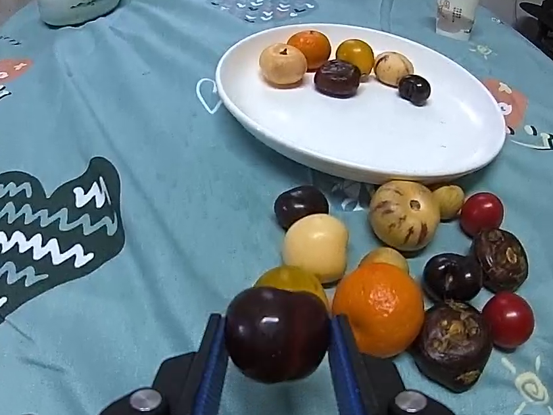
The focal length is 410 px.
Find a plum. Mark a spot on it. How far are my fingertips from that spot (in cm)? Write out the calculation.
Where the fingertips would meet: at (275, 326), depth ~ 13.1 cm
Plum: at (277, 334), depth ~ 10.8 cm
Ahead = object depth - fingertip depth = 10.8 - 13.1 = -2.3 cm
Right of the fingertips ~ 0.1 cm
Down from the fingertips ~ -0.4 cm
Straight-line distance = sqrt(ahead**2 + right**2 + down**2) = sqrt((-2.3)**2 + 0.1**2 + (-0.4)**2) = 2.3 cm
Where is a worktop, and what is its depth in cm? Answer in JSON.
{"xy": [145, 172], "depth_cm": 27.9}
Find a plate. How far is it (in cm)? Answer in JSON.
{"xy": [375, 139], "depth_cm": 31.4}
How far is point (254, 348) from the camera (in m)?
0.108
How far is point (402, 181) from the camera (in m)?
0.242
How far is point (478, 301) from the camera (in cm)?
22.1
